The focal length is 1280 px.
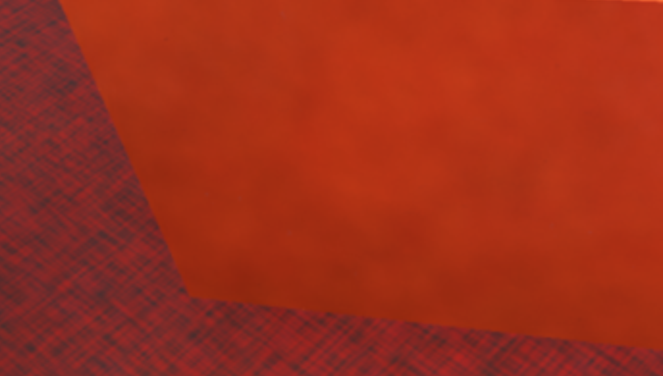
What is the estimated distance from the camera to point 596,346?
18.89 inches

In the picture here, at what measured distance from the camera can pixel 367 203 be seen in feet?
1.50

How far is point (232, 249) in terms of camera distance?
0.50m

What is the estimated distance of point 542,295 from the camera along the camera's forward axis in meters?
0.47

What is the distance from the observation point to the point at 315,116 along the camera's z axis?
0.43m

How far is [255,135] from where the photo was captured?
0.45 metres
